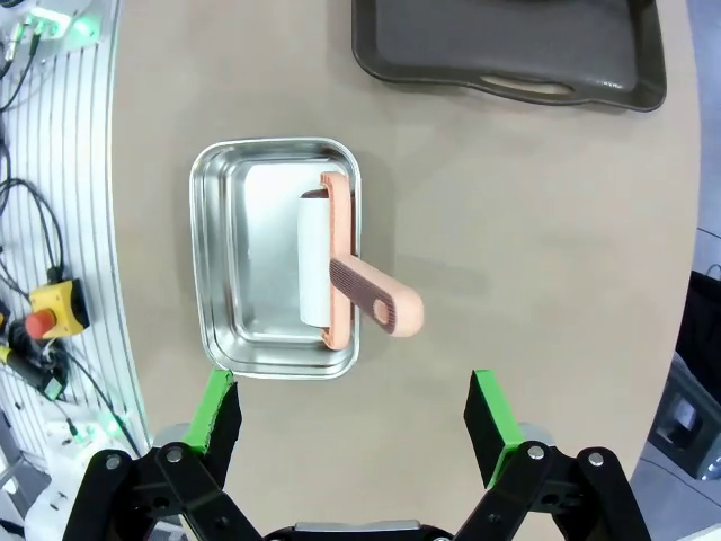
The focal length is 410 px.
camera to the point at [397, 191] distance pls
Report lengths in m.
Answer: 0.333 m from the camera.
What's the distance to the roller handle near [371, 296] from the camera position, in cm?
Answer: Its depth is about 21.7 cm.
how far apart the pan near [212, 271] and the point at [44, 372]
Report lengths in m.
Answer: Best guess: 0.470 m.
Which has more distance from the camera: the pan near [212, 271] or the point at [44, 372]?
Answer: That would be the point at [44, 372].
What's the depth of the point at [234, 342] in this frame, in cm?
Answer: It's roughly 34.8 cm from the lens.
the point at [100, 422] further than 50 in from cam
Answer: No.
